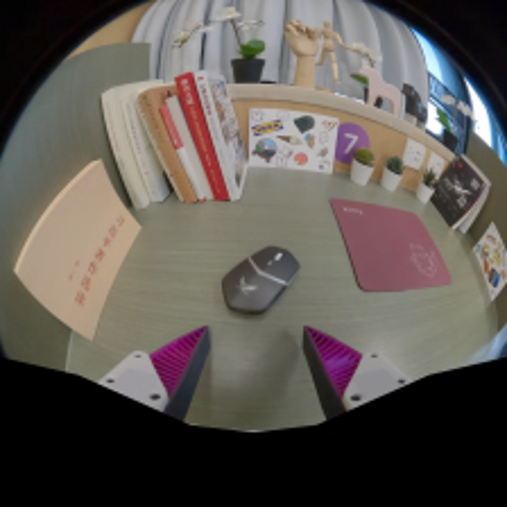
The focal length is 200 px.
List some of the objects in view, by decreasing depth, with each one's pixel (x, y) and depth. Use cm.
sticker sheet: [277, 136], 40.5 cm
small potted succulent: [392, 175], 39.4 cm
small potted succulent: [363, 159], 38.7 cm
white book: [150, 166], 30.6 cm
dark red mouse pad: [390, 250], 28.4 cm
white book: [186, 152], 28.4 cm
red book: [195, 105], 22.1 cm
white book: [211, 89], 21.8 cm
black computer mouse: [254, 284], 21.8 cm
white book: [116, 125], 21.4 cm
beige book: [150, 100], 19.8 cm

